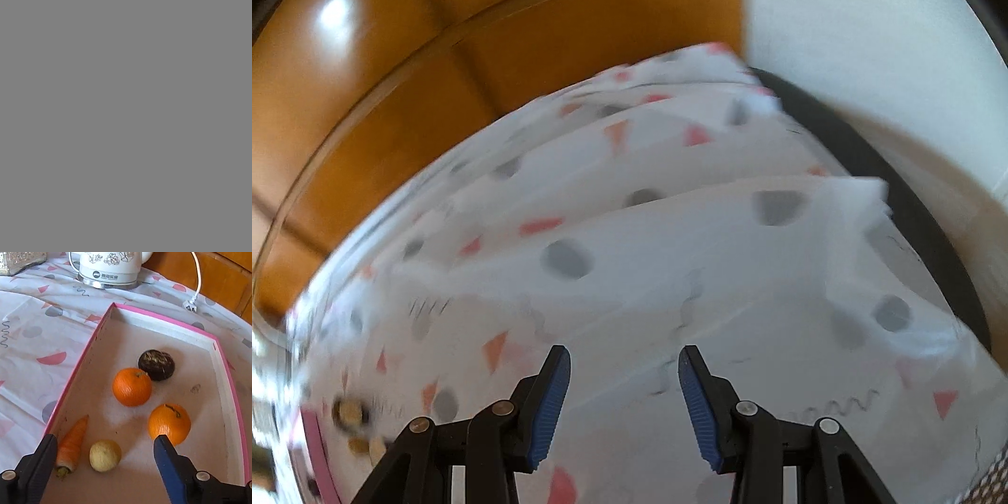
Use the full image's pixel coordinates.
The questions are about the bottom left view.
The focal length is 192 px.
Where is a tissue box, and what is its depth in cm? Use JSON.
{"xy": [16, 254], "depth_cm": 39.1}
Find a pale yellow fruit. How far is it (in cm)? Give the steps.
Pixel: (105, 456)
Opposite edges: (88, 456), (121, 456)
Span in the image = 121 - 88 = 33 px
Actual span ~ 2.6 cm
Distance from the camera = focal length * actual span / span in the image = 192 * 2.6 / 33 = 15.1 cm
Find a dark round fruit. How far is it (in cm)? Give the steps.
Pixel: (156, 365)
Opposite edges: (143, 352), (170, 376)
Span in the image = sqrt((170 - 143)**2 + (376 - 352)**2) = 36 px
Actual span ~ 4.4 cm
Distance from the camera = focal length * actual span / span in the image = 192 * 4.4 / 36 = 23.5 cm
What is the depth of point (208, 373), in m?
0.260
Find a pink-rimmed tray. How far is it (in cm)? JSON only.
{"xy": [234, 406], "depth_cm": 19.2}
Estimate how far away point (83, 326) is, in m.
0.289
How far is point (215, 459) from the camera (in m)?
0.172
